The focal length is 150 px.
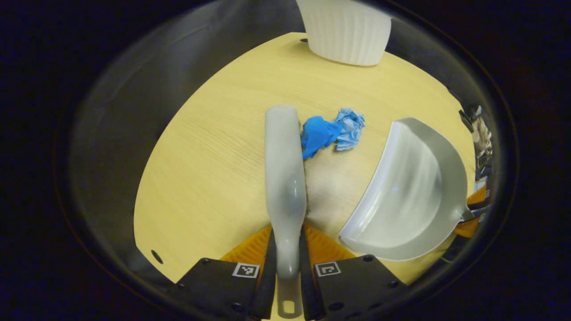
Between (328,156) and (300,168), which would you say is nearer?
(300,168)

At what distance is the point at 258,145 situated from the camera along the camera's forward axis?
0.179 m

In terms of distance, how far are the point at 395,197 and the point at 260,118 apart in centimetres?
22.4

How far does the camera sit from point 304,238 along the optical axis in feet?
0.354

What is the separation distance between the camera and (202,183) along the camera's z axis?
0.177 m

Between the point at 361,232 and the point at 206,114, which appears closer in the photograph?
the point at 361,232

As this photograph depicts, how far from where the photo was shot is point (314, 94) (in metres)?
0.193

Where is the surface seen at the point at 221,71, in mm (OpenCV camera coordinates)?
(-139, -226, 227)

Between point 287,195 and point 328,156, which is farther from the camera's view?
point 328,156

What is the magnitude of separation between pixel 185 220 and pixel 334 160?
244 mm

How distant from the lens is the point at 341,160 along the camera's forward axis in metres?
0.170

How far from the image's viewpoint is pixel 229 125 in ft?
0.622

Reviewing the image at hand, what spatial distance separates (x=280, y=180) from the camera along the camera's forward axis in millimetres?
116

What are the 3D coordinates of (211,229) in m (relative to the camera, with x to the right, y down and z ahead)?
(-0.106, 0.108, 0.163)

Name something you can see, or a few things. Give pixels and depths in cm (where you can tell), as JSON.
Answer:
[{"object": "broom", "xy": [285, 178], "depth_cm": 11.6}, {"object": "crumpled blue paper", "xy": [332, 133]}]

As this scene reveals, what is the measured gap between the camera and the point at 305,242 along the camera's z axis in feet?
0.330

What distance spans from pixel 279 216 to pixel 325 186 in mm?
80

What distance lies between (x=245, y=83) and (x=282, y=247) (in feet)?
0.890
